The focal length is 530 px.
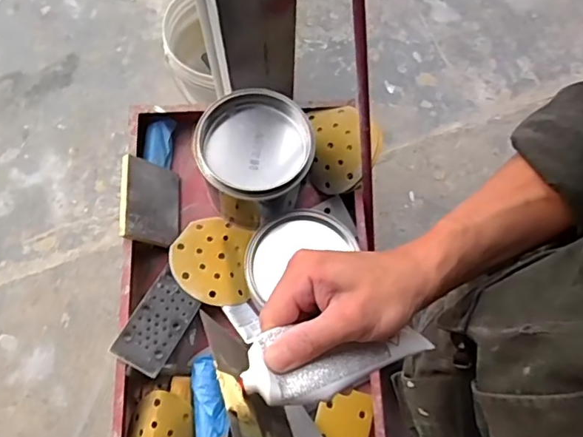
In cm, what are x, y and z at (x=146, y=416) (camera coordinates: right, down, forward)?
(-18.6, 25.4, 67.4)

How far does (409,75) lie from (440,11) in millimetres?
255

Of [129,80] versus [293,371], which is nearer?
[293,371]

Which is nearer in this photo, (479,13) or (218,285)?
(218,285)

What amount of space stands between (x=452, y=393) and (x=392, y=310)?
20.8 centimetres

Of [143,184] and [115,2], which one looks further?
[115,2]

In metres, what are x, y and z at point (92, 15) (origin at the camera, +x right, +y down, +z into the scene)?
(-0.615, -0.627, 1.621)

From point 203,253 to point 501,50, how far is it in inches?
51.42

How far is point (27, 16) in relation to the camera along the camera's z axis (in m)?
1.642

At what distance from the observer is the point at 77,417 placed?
1307mm

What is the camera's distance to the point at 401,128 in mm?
1572

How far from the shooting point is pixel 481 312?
1.173 feet

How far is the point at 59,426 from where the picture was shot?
1301 mm

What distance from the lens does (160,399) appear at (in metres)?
0.673

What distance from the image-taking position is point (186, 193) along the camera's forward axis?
2.666 ft

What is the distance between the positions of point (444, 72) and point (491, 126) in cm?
22.2

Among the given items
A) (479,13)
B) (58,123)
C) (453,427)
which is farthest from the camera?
(479,13)

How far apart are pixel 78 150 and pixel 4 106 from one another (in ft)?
0.876

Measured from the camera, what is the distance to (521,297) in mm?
348

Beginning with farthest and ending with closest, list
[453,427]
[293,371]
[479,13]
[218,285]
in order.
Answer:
[479,13]
[218,285]
[453,427]
[293,371]

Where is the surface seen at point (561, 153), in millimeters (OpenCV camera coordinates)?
(190, -46, 377)

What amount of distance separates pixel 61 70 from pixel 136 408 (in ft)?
3.905

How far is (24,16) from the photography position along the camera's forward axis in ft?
5.373
